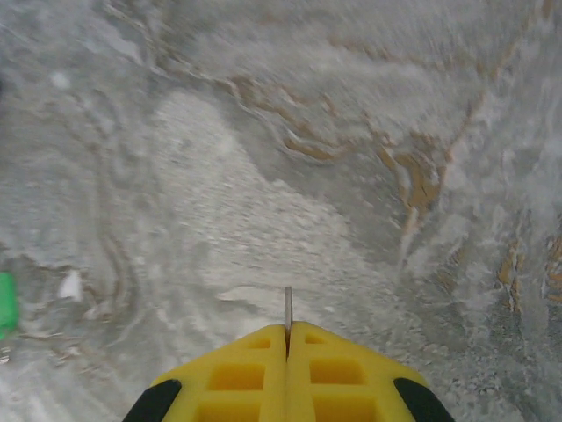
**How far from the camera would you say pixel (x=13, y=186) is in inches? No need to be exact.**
About 11 inches.

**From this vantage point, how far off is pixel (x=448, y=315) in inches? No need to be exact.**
About 4 inches.

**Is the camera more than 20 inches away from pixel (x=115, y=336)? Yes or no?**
No.

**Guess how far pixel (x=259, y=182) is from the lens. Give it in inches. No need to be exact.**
About 6 inches.

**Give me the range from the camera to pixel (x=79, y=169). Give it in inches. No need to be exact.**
About 9 inches.

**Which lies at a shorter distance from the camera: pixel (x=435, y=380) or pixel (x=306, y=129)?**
Pixel (x=435, y=380).

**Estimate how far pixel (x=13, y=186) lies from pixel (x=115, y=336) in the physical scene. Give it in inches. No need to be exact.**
About 7 inches.

